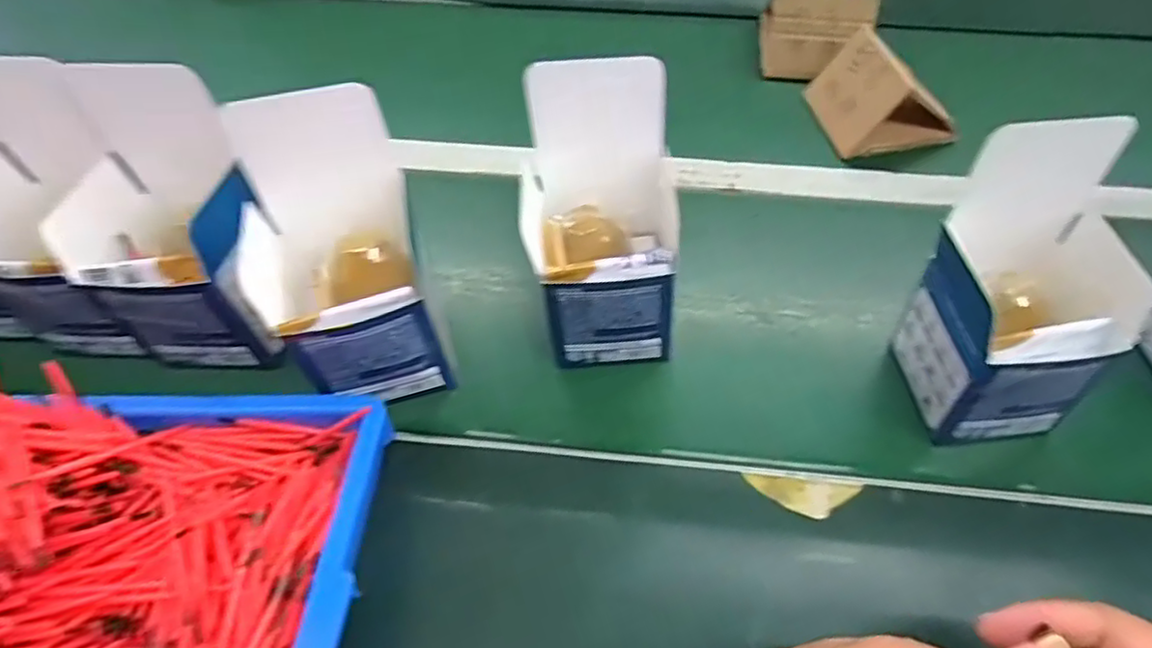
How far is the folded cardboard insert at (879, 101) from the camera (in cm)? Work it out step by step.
Edge pixels: (855, 32), (953, 141)
Real size ≈ 13.7 cm
Apparent size = √((953 − 855)² + (141 − 32)²) = 147 px
Focal length ≈ 660 px
Depth = focal length × real size ÷ apparent size = 660 × 13.7 ÷ 147 = 61.5 cm
